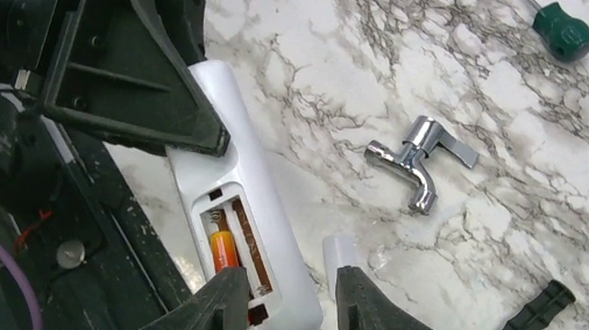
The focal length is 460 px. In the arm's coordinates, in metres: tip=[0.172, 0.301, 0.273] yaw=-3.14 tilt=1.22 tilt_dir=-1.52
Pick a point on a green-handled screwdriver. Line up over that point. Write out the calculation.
Green-handled screwdriver: pixel (558, 31)
Spot straight below the gripper: (311, 301)
Offset right in the picture ≈ 0.209 m
Offset up in the picture ≈ 0.271 m
Picture right, in the arm's axes = (cos(yaw), sin(yaw)) = (cos(-3.14), sin(-3.14)) = (-1.000, -0.002)
Picture up, in the arm's axes = (-sin(yaw), cos(yaw)) = (0.002, -1.000)
Move = offset right × picture right + offset up × picture up = 0.209 × (-1.000, -0.002) + 0.271 × (0.002, -1.000) = (-0.208, -0.271) m
New position = tip + move = (0.172, 0.301) + (-0.208, -0.271) = (-0.036, 0.030) m
Length of the move = √((-0.208)² + (-0.271)²) = 0.342 m
Already lined up (within 0.02 m)? 0.342 ≥ 0.02, so no
